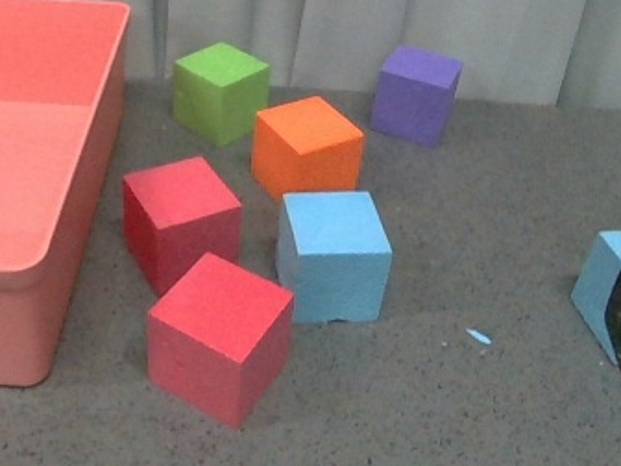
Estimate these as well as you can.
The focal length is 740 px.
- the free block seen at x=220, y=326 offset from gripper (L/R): 1 centimeter left
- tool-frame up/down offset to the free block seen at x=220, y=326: 21 centimeters down
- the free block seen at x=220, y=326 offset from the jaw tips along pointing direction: 21 centimeters
